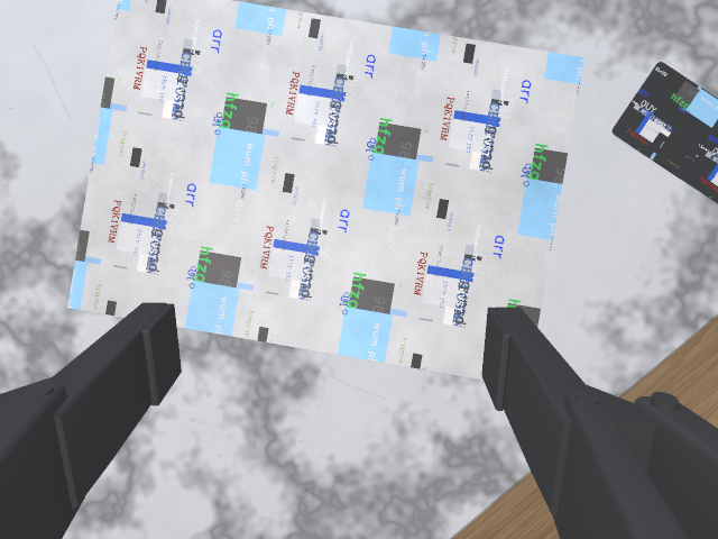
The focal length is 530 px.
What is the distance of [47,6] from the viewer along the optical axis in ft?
1.104

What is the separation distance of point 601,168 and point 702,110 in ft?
0.235

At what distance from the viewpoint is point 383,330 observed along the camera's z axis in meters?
0.333

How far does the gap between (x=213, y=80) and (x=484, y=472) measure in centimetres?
30.1

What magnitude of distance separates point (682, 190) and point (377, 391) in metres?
0.229

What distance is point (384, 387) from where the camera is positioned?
33.4 centimetres

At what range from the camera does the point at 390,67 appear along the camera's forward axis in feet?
1.090

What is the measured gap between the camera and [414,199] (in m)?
0.333

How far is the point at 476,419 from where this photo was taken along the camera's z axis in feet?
1.092

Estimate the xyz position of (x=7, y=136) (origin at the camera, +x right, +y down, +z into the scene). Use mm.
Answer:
(-225, -85, 338)

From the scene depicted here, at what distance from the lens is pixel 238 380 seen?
0.336m

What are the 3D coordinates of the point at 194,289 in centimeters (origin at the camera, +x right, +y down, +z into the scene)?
(-10.5, 1.3, 33.6)

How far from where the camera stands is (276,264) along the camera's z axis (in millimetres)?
335

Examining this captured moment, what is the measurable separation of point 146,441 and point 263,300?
0.118 metres
